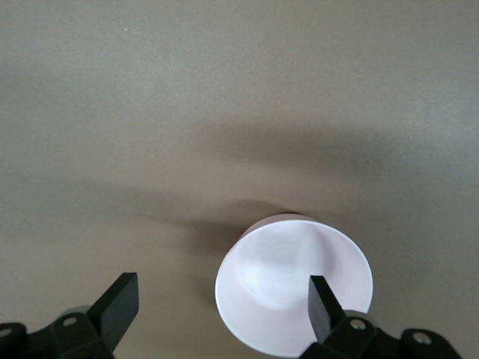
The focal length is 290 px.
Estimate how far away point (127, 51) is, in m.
0.22
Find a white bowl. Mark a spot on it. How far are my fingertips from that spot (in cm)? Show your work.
Where the fingertips would meet: at (223, 292), depth ≈ 16.4 cm
White bowl: at (265, 272), depth ≈ 26.2 cm
Ahead = object depth − fingertip depth = 26.2 − 16.4 = 9.8 cm
Right of the fingertips ≈ 3.2 cm
Down from the fingertips ≈ 1.9 cm
Straight-line distance = √(ahead² + right² + down²) = √(9.8² + 3.2² + 1.9²) = 10.5 cm
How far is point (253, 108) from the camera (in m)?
0.23
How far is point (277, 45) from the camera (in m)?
0.22
